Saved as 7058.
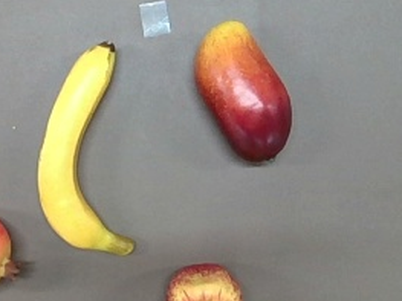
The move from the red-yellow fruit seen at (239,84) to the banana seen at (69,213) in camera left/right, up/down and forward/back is 14 centimetres to the left, 11 centimetres down and 4 centimetres forward.
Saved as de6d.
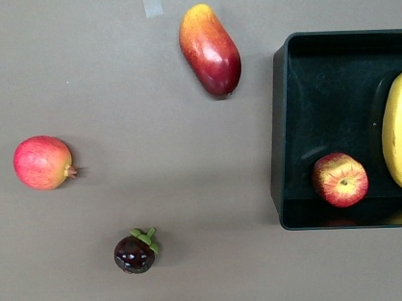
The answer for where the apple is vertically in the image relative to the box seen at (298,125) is down.
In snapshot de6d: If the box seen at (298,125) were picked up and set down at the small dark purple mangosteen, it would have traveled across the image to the left.
